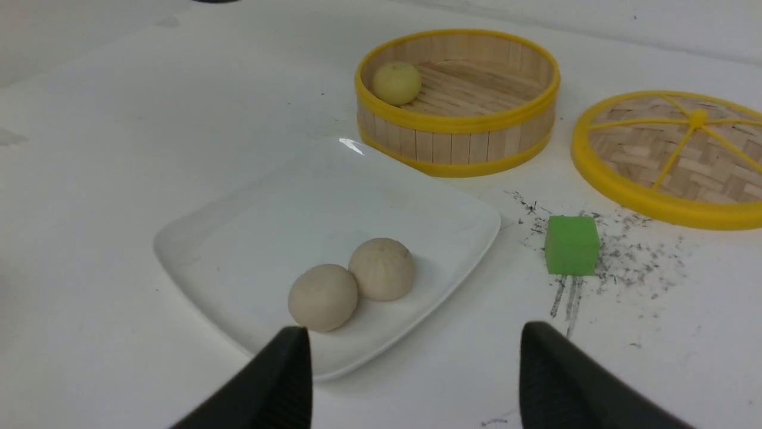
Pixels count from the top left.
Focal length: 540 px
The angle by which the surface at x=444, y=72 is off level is 5 degrees.
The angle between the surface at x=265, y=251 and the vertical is 90 degrees.
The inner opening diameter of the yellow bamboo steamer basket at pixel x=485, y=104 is 21.3 centimetres.
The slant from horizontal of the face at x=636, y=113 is 14 degrees.
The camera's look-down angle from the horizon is 39 degrees.
